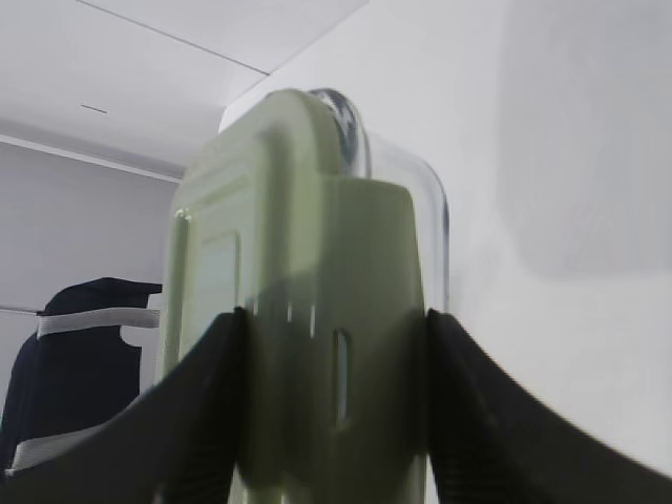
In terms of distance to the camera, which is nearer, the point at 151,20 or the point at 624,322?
the point at 624,322

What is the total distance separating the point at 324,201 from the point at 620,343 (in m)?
0.186

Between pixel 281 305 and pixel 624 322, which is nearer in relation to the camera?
pixel 281 305

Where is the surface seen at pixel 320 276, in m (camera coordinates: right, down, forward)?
(-0.004, 0.009, 0.104)

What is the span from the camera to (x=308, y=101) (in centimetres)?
12.1

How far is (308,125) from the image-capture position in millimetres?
117

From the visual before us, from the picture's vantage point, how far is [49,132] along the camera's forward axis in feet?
3.792

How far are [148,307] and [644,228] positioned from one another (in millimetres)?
413

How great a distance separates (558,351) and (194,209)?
19.0 cm

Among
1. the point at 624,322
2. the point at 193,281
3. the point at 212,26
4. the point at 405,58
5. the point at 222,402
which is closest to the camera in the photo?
the point at 222,402

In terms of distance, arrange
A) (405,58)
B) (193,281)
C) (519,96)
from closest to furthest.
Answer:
(193,281) → (519,96) → (405,58)

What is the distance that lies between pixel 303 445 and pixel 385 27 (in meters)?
0.435

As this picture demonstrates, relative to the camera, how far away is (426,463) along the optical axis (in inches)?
4.16

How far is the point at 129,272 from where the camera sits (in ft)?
4.084

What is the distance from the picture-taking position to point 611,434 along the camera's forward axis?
8.88 inches

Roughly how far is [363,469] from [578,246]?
0.664ft

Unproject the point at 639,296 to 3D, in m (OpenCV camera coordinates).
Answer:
(0.132, 0.028, 0.228)

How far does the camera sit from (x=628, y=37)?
0.259 metres

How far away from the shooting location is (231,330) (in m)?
0.102

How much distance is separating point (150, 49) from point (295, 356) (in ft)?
2.265

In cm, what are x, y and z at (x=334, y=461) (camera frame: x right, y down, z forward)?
(-0.1, 4.2, 9.5)

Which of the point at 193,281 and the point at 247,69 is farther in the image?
the point at 247,69

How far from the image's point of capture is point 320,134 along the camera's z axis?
4.51 inches
